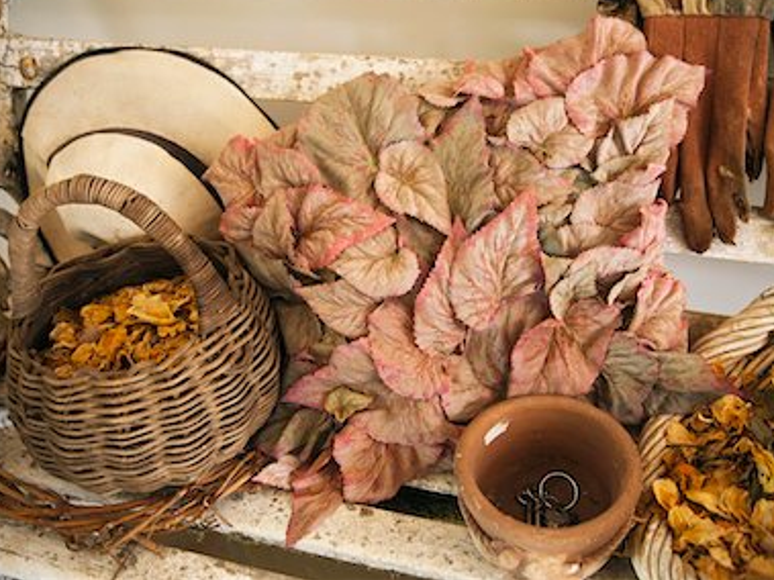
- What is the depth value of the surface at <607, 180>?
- The surface at <607, 180> sits about 45.8 inches away.
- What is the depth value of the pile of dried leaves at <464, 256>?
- The pile of dried leaves at <464, 256> sits about 44.8 inches away.
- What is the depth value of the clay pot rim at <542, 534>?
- The clay pot rim at <542, 534> sits about 41.7 inches away.
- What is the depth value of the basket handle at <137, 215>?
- The basket handle at <137, 215> sits about 43.3 inches away.
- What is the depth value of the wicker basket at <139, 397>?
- The wicker basket at <139, 397> sits about 43.9 inches away.
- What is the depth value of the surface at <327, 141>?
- The surface at <327, 141> sits about 46.2 inches away.
